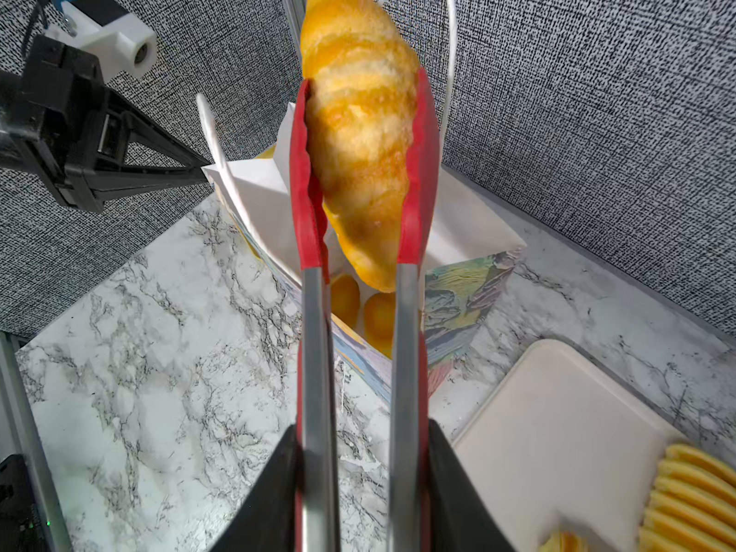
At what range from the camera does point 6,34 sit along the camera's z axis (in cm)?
34.6

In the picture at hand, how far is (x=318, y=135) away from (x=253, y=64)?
578mm

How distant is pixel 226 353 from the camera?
45.1 cm

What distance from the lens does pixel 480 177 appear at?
538mm

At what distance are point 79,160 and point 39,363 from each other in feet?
1.641

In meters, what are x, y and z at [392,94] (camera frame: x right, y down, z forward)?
(0.009, -0.062, 0.113)

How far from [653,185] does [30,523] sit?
0.834m

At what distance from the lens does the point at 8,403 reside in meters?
0.445

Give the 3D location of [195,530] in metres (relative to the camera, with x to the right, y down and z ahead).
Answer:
(-0.203, 0.279, 0.364)

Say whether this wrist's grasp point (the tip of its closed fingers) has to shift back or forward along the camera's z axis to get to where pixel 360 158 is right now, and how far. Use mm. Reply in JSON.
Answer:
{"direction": "forward", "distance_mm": 18}

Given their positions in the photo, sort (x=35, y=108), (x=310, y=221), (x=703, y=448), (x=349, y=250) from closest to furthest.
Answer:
(x=310, y=221)
(x=349, y=250)
(x=35, y=108)
(x=703, y=448)

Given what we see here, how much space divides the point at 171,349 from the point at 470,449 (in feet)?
1.437

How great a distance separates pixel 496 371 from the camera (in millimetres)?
400

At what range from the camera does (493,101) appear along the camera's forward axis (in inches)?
17.42

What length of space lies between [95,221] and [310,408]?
2.014 ft

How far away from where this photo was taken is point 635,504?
0.330 metres

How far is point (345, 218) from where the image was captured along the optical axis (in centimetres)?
12.2

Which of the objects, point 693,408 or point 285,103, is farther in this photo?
point 285,103

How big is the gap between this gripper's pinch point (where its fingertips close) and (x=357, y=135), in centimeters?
9.8

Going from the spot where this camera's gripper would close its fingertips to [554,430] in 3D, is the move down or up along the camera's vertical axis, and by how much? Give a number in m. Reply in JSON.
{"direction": "down", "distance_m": 0.116}

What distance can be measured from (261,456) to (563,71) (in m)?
0.558

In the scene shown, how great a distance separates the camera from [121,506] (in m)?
0.382

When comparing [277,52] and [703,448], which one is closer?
[703,448]

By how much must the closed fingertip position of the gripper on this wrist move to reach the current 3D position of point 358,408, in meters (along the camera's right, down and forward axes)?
(-0.010, 0.109, 0.304)

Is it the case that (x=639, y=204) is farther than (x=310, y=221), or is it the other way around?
(x=639, y=204)

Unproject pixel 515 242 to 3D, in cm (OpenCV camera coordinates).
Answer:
(8.2, -1.8, 17.6)

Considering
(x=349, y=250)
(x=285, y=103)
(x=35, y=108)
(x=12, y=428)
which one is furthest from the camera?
(x=285, y=103)
